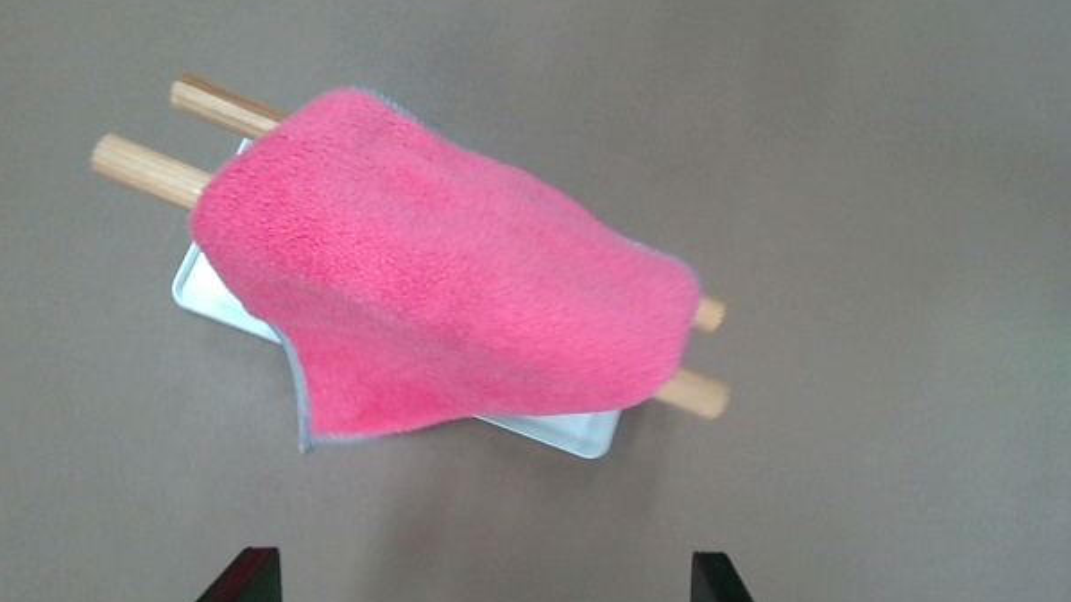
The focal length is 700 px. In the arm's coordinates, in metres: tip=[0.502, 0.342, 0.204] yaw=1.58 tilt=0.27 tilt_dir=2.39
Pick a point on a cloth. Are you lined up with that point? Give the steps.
Cloth: at (436, 287)
Where the gripper would land: (442, 464)
Error right in the image ≈ -0.009 m
Error up in the image ≈ 0.075 m
Image right, in the arm's axes = (cos(yaw), sin(yaw)) = (cos(1.58), sin(1.58)) = (-0.009, 1.000)
Image up, in the arm's axes = (-sin(yaw), cos(yaw)) = (-1.000, -0.009)
Move = error right × image right + error up × image up = -0.009 × (-0.009, 1.000) + 0.075 × (-1.000, -0.009) = (-0.075, -0.010) m
New position = tip + move = (0.502, 0.342) + (-0.075, -0.010) = (0.427, 0.332) m
Distance to move = √((-0.075)² + (-0.010)²) = 0.076 m
Lined up (within 0.02 m)? 0.076 ≥ 0.02, so no
